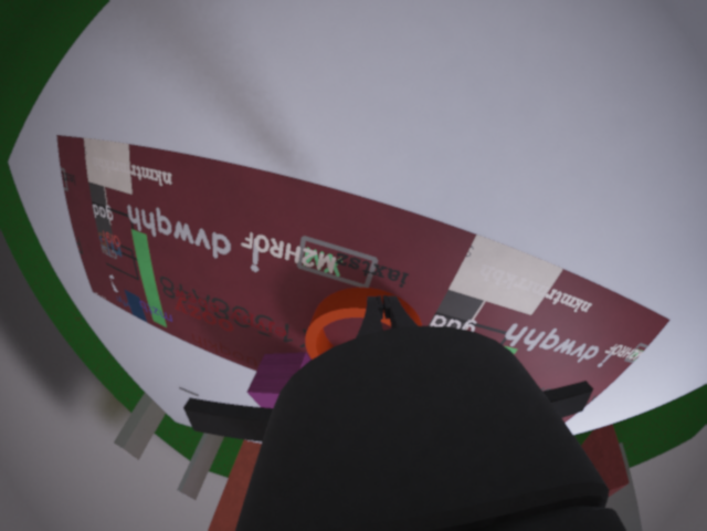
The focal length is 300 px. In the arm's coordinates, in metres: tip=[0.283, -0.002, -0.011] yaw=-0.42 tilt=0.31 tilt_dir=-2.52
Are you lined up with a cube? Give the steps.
Cube: pixel (274, 376)
Where the gripper would land: (388, 255)
Offset right in the image ≈ -0.096 m
Offset up in the image ≈ -0.119 m
Image right, in the arm's axes = (cos(yaw), sin(yaw)) = (cos(-0.42), sin(-0.42)) = (0.913, -0.408)
Image up, in the arm's axes = (-sin(yaw), cos(yaw)) = (0.408, 0.913)
Move = offset right · image right + offset up · image up = -0.096 · (0.913, -0.408) + (-0.119) · (0.408, 0.913) = (-0.136, -0.069) m
New position = tip + move = (0.283, -0.002) + (-0.136, -0.069) = (0.147, -0.071) m
Length of the move = √((-0.136)² + (-0.069)²) = 0.153 m
Lined up (within 0.02 m)? 0.153 ≥ 0.02, so no
